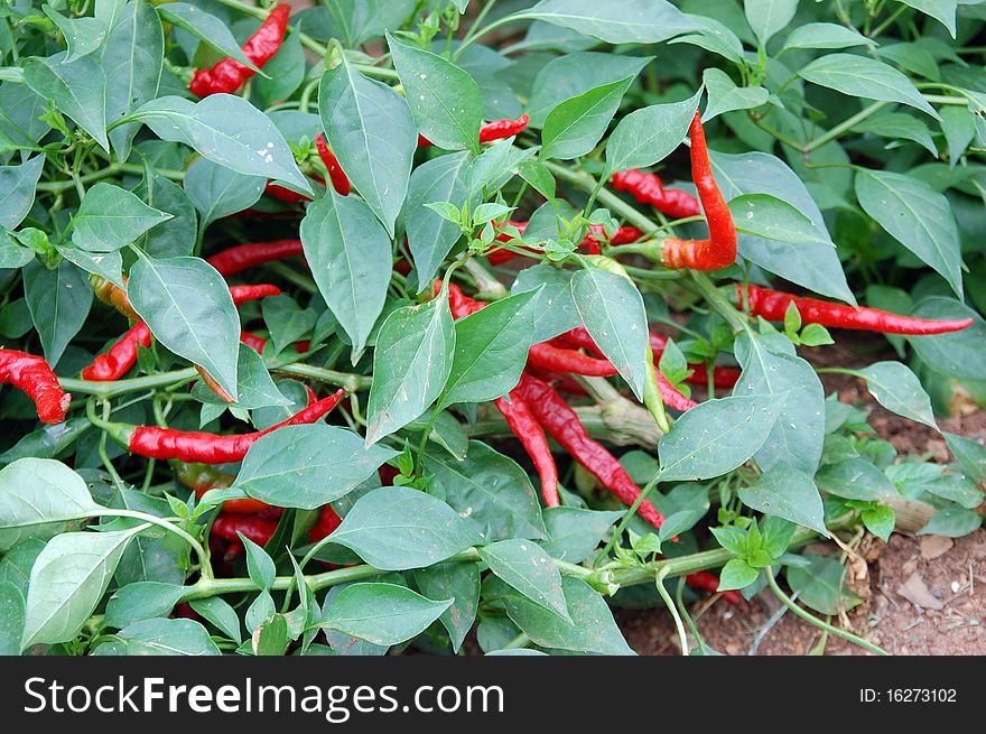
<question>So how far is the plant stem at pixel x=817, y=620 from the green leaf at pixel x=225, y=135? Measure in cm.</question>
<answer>31.9 cm</answer>
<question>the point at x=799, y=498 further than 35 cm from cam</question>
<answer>yes</answer>
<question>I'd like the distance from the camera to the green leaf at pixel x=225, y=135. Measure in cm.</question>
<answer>59.7 cm</answer>
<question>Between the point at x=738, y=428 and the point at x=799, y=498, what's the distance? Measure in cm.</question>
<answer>4.1 cm</answer>
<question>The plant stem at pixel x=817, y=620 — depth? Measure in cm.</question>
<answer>66.6 cm</answer>
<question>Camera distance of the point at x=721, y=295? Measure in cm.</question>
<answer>71.1 cm</answer>
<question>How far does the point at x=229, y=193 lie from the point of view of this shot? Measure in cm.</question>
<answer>66.9 cm</answer>
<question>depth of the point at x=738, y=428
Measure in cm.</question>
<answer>62.2 cm</answer>
